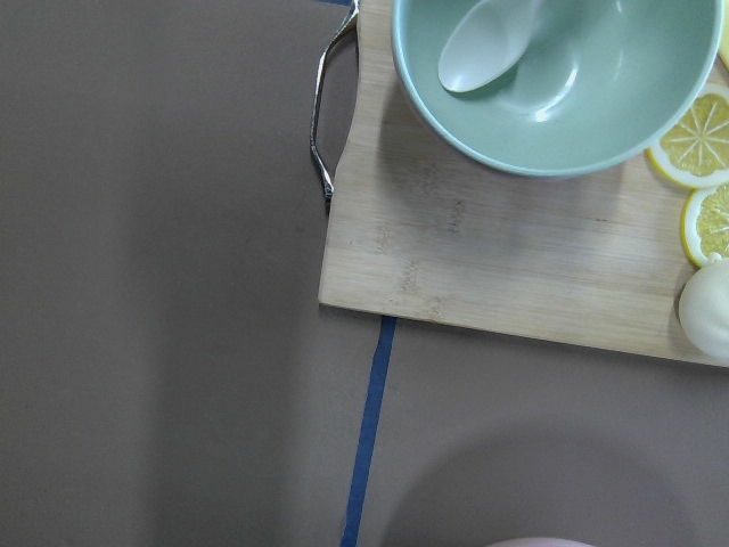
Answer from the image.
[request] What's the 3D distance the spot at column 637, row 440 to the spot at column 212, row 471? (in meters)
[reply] 0.265
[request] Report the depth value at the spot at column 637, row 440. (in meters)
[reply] 0.324
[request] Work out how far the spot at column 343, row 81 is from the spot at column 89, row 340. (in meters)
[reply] 0.222
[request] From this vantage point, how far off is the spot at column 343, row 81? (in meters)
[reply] 0.311
